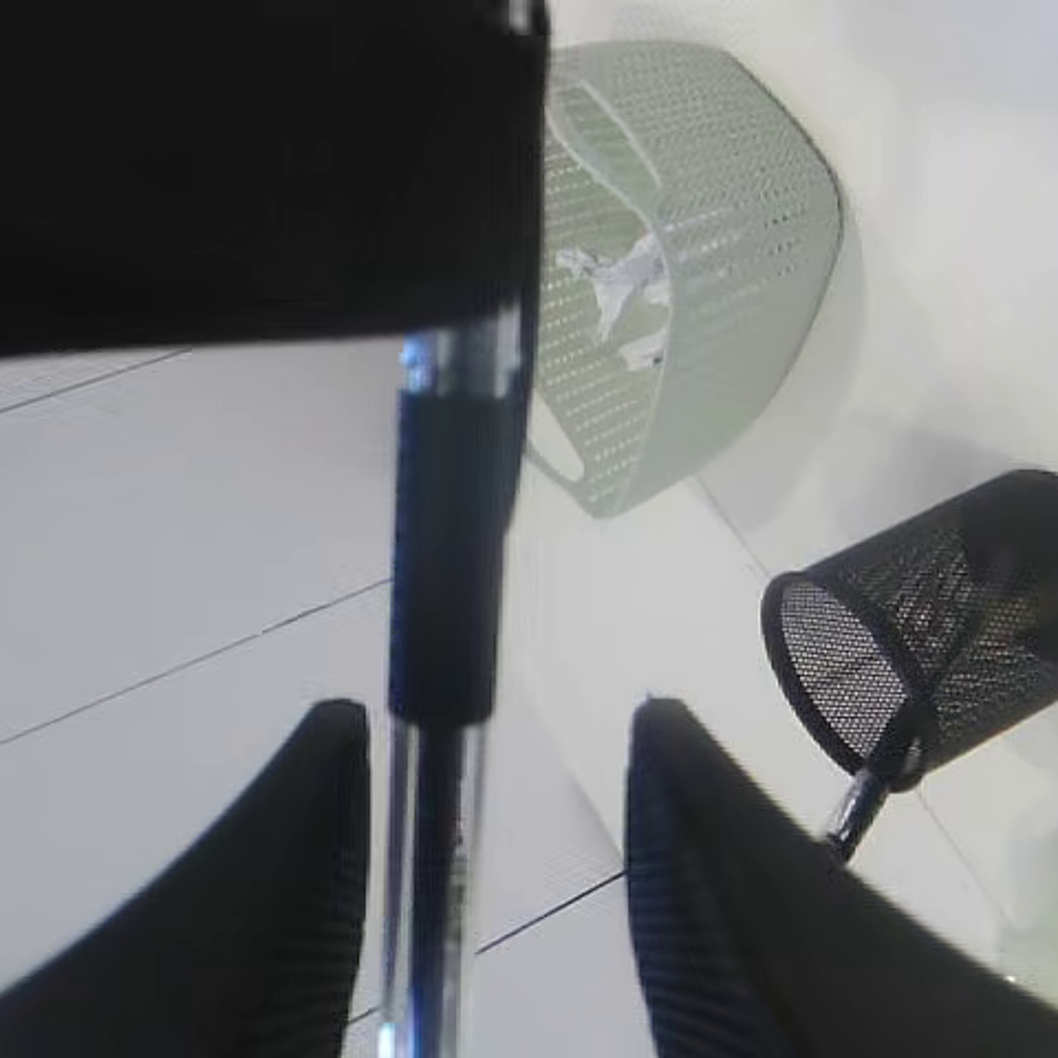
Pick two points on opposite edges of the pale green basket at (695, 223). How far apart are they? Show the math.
Real span ~ 19.3 cm
Edges: (677, 481), (702, 46)
Span in pixels = sqrt((702 - 677)**2 + (481 - 46)**2) = 436 px
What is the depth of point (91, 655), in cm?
113.8
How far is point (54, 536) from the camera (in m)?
1.21
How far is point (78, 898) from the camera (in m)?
1.01
